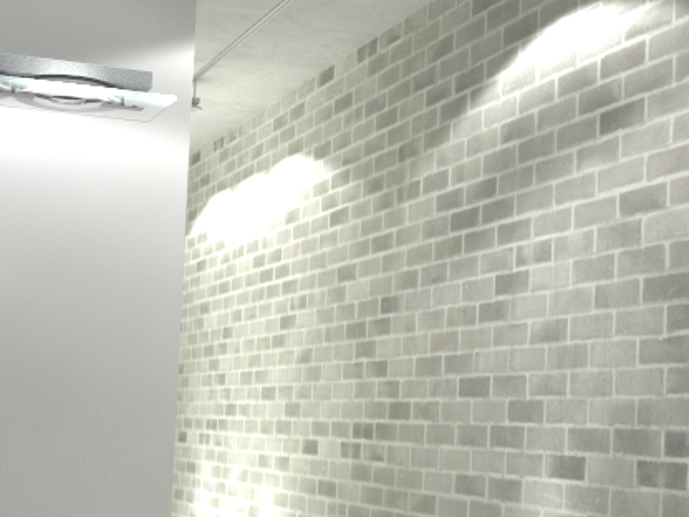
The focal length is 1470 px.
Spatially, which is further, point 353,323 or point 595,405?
point 353,323

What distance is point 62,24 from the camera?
4720mm

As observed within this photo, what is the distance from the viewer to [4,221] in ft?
15.1

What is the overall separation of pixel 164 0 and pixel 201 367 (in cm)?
421

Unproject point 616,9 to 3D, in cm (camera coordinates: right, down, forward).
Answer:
(82, -75, 449)

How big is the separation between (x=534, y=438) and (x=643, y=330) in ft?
2.34

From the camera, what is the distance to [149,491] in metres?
4.67

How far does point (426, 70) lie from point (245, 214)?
8.09ft

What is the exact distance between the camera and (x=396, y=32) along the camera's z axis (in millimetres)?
6195

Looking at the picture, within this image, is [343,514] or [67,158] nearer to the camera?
[67,158]

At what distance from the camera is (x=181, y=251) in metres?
4.78

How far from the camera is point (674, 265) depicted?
4071 millimetres

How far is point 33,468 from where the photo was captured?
455cm

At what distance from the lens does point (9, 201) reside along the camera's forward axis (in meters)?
4.60

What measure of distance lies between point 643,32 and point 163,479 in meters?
2.03

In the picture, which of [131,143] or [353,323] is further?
[353,323]

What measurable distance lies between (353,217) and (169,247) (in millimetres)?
1840

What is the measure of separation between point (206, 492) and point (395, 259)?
2.97 m

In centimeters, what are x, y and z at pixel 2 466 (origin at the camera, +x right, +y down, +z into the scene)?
(-106, 65, 452)

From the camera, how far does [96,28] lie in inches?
187

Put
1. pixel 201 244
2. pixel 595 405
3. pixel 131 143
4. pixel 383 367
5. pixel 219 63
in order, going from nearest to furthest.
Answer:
pixel 595 405 < pixel 131 143 < pixel 383 367 < pixel 219 63 < pixel 201 244

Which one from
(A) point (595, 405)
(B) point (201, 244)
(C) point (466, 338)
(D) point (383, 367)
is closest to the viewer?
(A) point (595, 405)

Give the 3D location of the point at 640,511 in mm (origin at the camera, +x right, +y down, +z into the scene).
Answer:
(833, 713, 4127)
